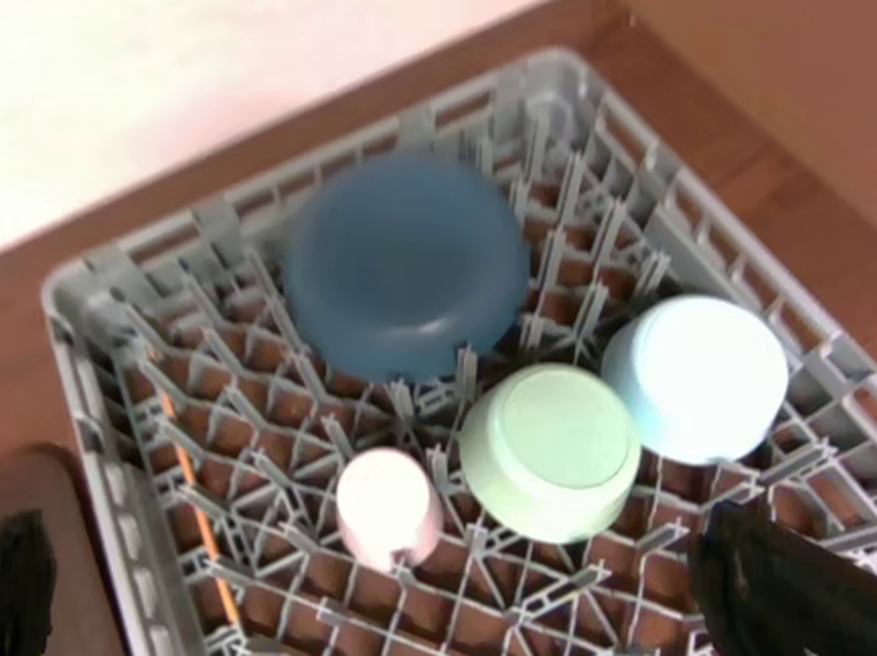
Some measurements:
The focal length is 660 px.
sideways and up-down end effector shift to the grey rack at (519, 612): right: 4.2 in, down: 11.6 in
distance, fingertips to the pink cup: 12.5 in
the blue bowl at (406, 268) lateral displacement from the gripper axis: right: 1.1 in
the grey rack depth (from camera): 17.6 in
fingertip approach distance the blue bowl: 15.2 in
